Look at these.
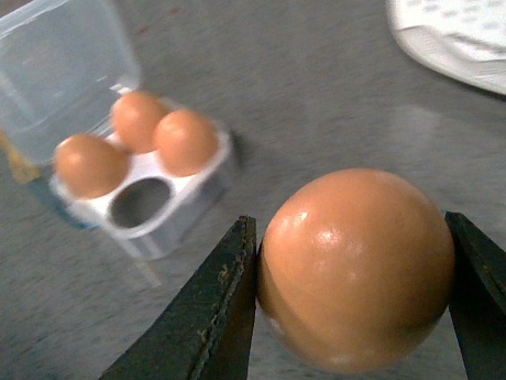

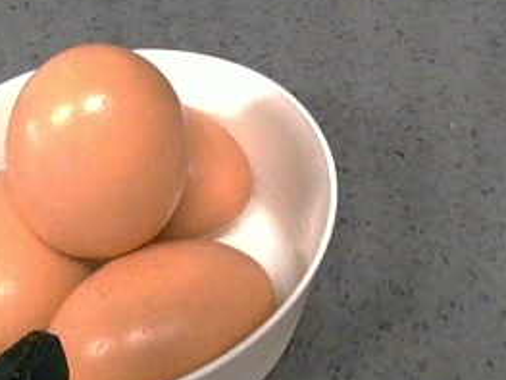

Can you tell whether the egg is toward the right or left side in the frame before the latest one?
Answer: right
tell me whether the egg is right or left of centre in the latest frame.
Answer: left
